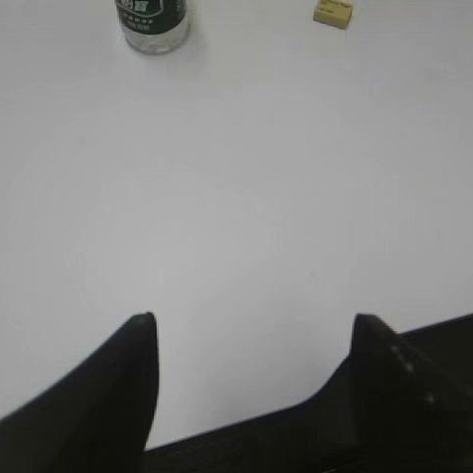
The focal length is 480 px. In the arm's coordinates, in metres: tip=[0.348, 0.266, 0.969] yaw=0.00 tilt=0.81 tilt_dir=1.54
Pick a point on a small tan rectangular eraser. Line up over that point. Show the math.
Small tan rectangular eraser: at (335, 19)
Going straight down, the gripper lands at: (237, 414)
Error right in the picture ≈ 0.085 m
Error up in the picture ≈ 0.331 m
Picture right, in the arm's axes = (cos(yaw), sin(yaw)) = (cos(0.00), sin(0.00)) = (1.000, 0.000)
Picture up, in the arm's axes = (-sin(yaw), cos(yaw)) = (0.000, 1.000)
Move = error right * picture right + error up * picture up = 0.085 * (1.000, 0.000) + 0.331 * (0.000, 1.000) = (0.085, 0.331) m
Goal = tip + move = (0.348, 0.266) + (0.085, 0.331) = (0.433, 0.597) m
Distance to move = sqrt(0.085^2 + 0.331^2) = 0.342 m
Lined up already (within 0.02 m)? 0.342 >= 0.02, so no
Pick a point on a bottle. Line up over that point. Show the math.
Bottle: at (156, 25)
Going straight down, the gripper lands at: (237, 414)
Error right in the picture ≈ -0.069 m
Error up in the picture ≈ 0.292 m
Picture right, in the arm's axes = (cos(yaw), sin(yaw)) = (cos(0.00), sin(0.00)) = (1.000, 0.000)
Picture up, in the arm's axes = (-sin(yaw), cos(yaw)) = (0.000, 1.000)
Move = error right * picture right + error up * picture up = -0.069 * (1.000, 0.000) + 0.292 * (0.000, 1.000) = (-0.069, 0.292) m
Goal = tip + move = (0.348, 0.266) + (-0.069, 0.292) = (0.279, 0.558) m
Distance to move = sqrt((-0.069)^2 + 0.292^2) = 0.300 m
Lined up already (within 0.02 m)? 0.300 >= 0.02, so no
